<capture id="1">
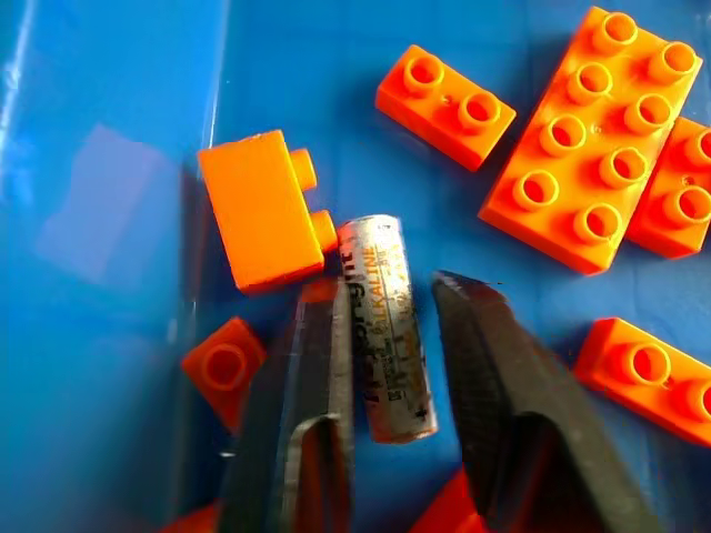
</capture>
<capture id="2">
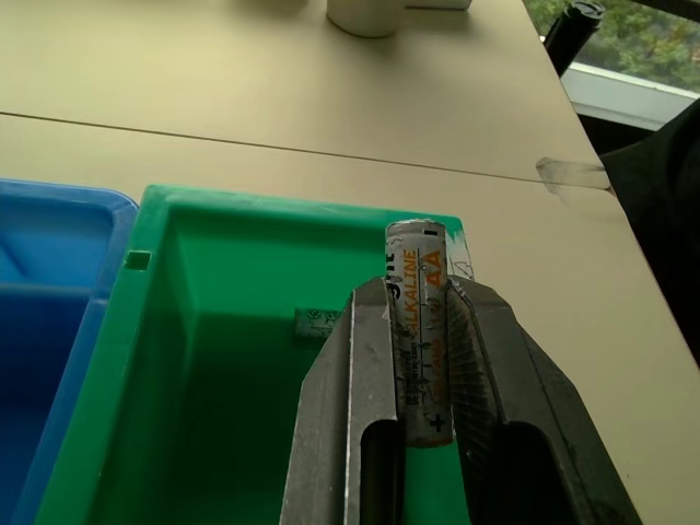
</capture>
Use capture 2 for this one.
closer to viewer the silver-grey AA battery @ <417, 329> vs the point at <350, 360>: the point at <350, 360>
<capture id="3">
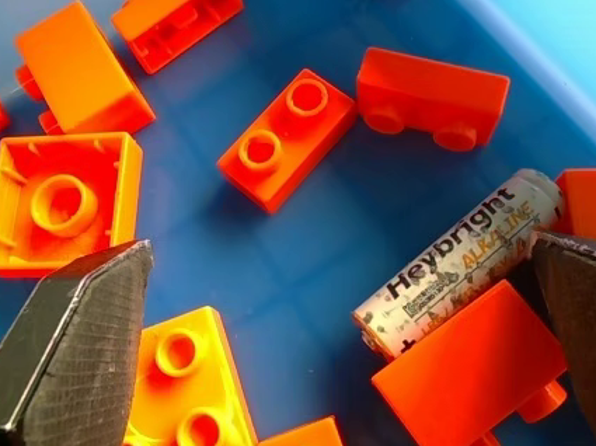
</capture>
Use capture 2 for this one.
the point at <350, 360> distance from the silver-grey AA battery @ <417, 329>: 26 millimeters
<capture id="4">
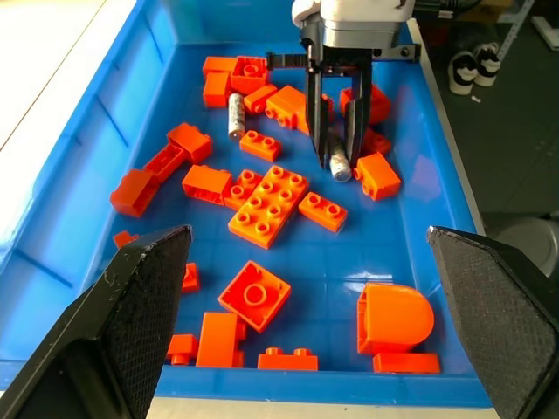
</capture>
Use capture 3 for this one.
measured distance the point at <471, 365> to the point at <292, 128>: 64 millimeters
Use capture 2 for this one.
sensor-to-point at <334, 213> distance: 165 millimeters
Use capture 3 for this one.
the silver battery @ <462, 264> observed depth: 113 millimeters
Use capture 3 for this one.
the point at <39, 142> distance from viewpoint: 125 millimeters
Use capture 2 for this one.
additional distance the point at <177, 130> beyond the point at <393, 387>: 224 millimeters
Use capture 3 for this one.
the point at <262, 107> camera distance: 141 millimeters
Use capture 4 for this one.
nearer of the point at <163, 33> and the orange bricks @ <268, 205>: the orange bricks @ <268, 205>
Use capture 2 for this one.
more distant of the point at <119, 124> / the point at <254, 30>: the point at <254, 30>
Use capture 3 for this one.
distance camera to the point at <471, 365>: 104 millimeters
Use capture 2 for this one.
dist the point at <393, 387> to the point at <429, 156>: 287 millimeters
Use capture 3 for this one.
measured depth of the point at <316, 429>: 107 millimeters
